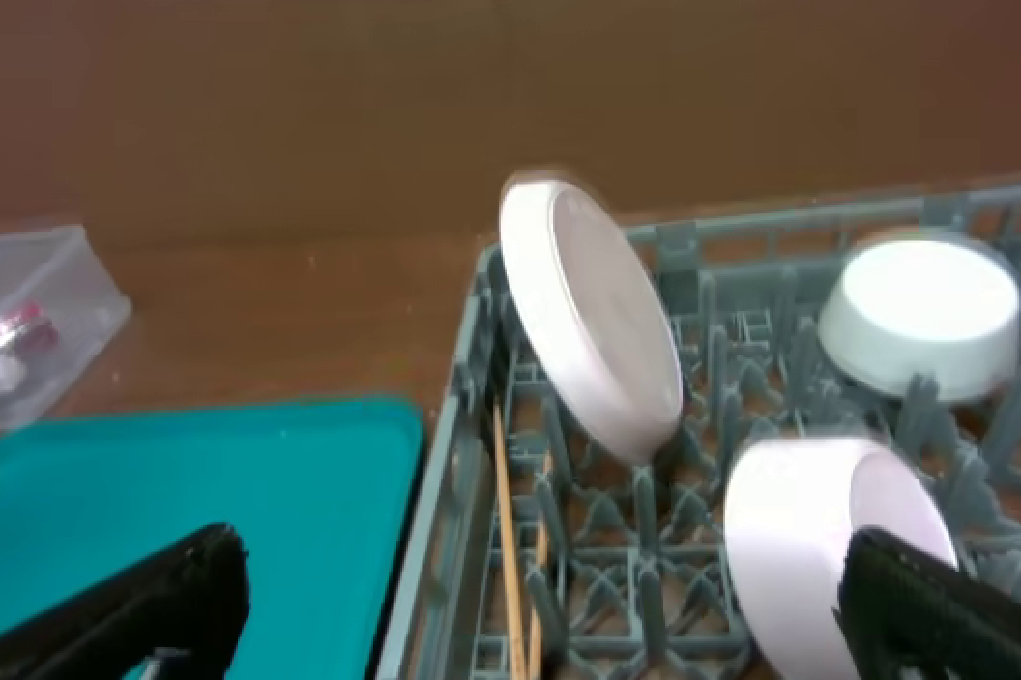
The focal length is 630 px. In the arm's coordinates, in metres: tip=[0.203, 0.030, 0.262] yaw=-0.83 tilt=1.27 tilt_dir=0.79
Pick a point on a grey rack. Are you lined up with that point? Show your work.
Grey rack: pixel (760, 230)
Spot straight below the gripper: below the image
Error right in the image ≈ 0.133 m
Error up in the image ≈ 0.346 m
Image right, in the arm's axes = (cos(yaw), sin(yaw)) = (cos(-0.83), sin(-0.83)) = (0.675, -0.738)
Image up, in the arm's axes = (-sin(yaw), cos(yaw)) = (0.738, 0.675)
Move = error right * image right + error up * image up = 0.133 * (0.675, -0.738) + 0.346 * (0.738, 0.675) = (0.345, 0.135) m
Goal = tip + move = (0.203, 0.030) + (0.345, 0.135) = (0.548, 0.165) m
Distance to move = sqrt(0.345^2 + 0.135^2) = 0.370 m
Lined up (within 0.02 m)? 0.370 >= 0.02, so no
